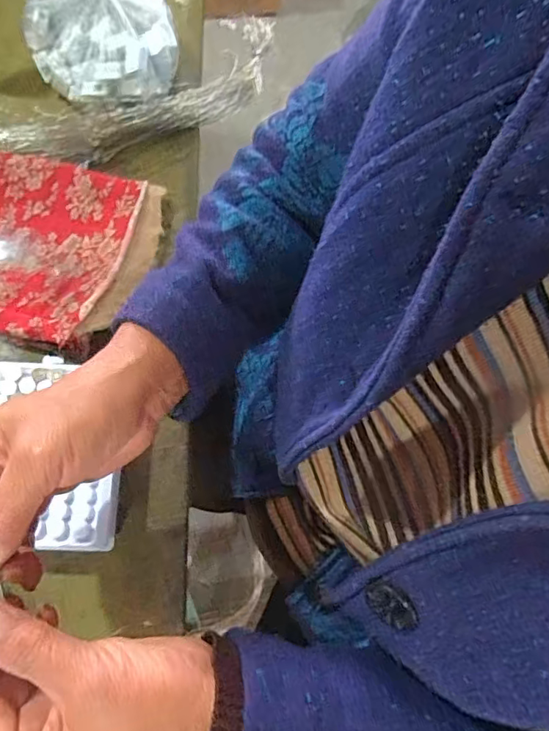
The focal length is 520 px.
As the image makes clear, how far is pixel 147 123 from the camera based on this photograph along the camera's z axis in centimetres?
47.6

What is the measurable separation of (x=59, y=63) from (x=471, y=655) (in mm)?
560

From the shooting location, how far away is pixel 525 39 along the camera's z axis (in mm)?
190

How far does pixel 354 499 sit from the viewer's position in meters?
0.307

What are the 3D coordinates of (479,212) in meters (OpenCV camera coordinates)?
(0.061, -0.048, 0.177)

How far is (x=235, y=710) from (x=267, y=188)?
0.276 metres

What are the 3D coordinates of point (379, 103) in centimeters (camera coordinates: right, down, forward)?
(4.0, -10.8, 22.8)

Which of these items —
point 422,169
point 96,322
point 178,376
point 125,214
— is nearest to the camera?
point 422,169

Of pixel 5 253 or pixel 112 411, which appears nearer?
pixel 112 411

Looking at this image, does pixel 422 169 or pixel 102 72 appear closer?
pixel 422 169

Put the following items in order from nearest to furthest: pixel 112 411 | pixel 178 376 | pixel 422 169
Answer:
pixel 422 169
pixel 112 411
pixel 178 376

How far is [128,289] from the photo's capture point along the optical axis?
0.422m

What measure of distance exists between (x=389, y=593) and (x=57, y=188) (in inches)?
15.80

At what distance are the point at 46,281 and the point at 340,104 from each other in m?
0.266

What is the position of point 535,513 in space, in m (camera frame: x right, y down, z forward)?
(0.081, 0.049, 0.181)

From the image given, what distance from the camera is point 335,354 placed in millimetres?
264

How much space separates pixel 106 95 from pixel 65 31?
7.2 centimetres

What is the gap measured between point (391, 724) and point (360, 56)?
31.6 cm

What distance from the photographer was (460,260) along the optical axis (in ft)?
0.606

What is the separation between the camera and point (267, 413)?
427 mm

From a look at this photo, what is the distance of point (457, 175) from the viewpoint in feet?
0.688

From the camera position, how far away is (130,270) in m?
0.428
